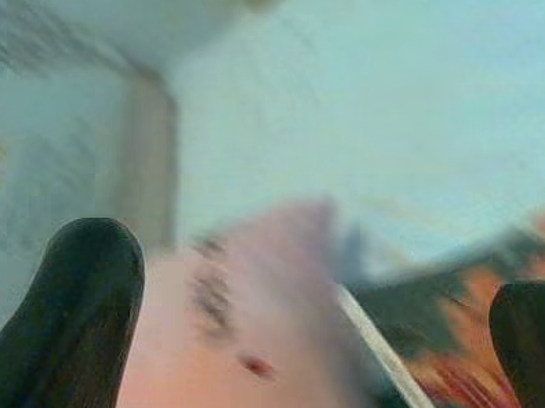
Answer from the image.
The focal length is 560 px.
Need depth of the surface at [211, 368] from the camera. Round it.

About 9in.

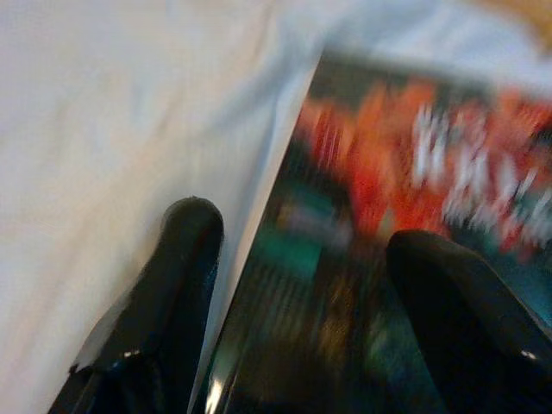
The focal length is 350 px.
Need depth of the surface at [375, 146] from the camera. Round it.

About 6in.

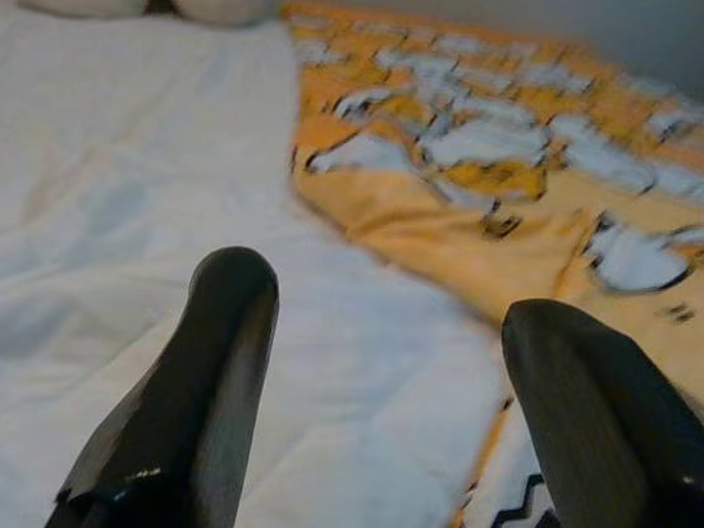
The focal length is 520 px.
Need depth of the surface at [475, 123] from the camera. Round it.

About 29in.

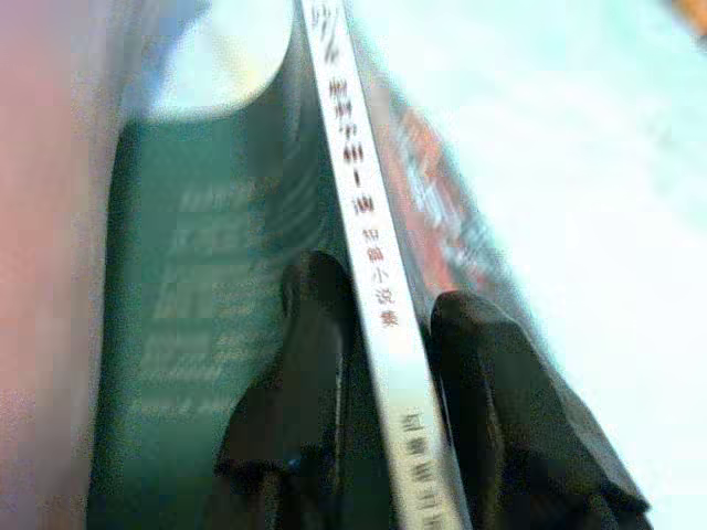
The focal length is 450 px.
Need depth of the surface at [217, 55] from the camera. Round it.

About 9in.

